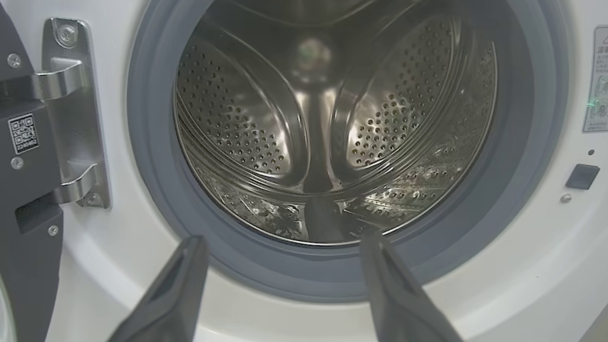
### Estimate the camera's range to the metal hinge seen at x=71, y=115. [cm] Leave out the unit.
25.8

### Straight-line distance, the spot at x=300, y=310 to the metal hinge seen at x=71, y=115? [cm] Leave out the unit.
26.4

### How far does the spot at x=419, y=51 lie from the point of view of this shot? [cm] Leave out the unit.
58.1

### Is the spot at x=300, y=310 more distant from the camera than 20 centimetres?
Yes.

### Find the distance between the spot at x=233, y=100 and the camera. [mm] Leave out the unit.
603

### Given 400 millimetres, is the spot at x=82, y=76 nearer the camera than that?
Yes.

